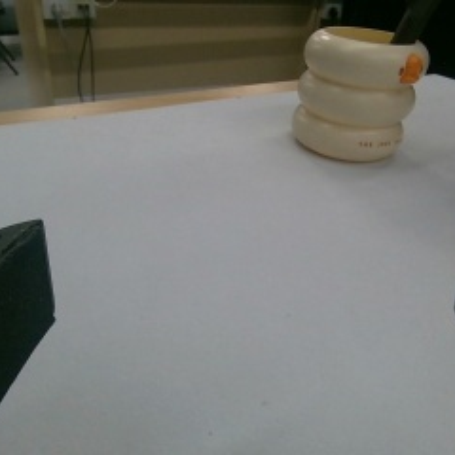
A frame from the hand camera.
### For the cream holder, is its width over 20 cm?
No.

